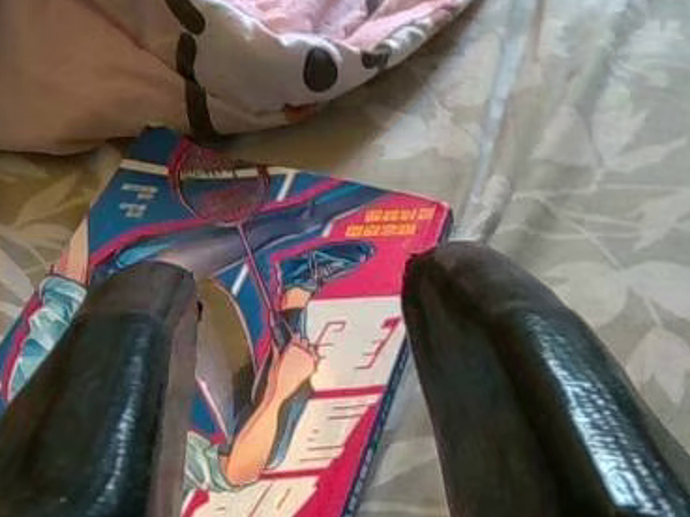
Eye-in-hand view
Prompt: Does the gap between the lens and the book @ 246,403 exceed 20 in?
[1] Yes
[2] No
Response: [2]

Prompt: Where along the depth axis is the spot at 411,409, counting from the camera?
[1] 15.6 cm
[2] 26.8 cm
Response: [2]

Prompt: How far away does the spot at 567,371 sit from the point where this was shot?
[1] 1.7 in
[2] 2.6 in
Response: [2]

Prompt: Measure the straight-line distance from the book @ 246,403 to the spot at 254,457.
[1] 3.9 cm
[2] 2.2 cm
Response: [2]

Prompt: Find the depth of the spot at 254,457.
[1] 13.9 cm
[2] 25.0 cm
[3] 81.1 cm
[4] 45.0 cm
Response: [2]

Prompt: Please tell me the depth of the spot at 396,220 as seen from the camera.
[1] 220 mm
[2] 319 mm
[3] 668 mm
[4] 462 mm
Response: [2]

